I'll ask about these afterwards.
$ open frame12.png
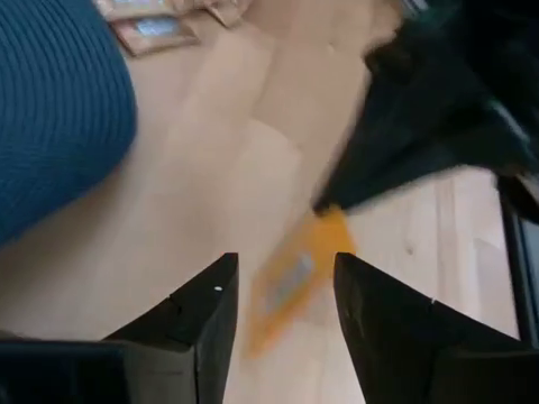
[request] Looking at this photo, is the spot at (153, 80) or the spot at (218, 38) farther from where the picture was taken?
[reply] The spot at (218, 38).
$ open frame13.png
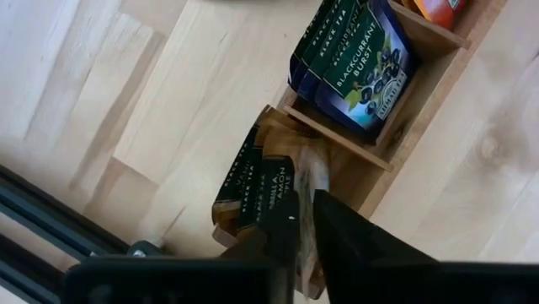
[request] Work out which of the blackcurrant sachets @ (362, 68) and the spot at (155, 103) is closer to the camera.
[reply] The blackcurrant sachets @ (362, 68).
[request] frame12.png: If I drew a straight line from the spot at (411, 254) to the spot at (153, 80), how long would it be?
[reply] 23.8 cm.
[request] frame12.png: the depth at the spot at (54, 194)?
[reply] 17.9 cm.
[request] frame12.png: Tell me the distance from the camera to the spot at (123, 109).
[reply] 21.5 cm.
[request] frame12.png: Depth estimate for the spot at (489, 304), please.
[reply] 32.0 cm.
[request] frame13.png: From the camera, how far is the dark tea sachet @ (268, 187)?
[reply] 13.5 cm.
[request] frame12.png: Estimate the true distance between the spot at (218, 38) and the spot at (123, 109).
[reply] 12.1 cm.
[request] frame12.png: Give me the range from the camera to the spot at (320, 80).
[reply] 33.6 cm.
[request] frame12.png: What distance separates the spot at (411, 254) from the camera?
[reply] 30.0 cm.
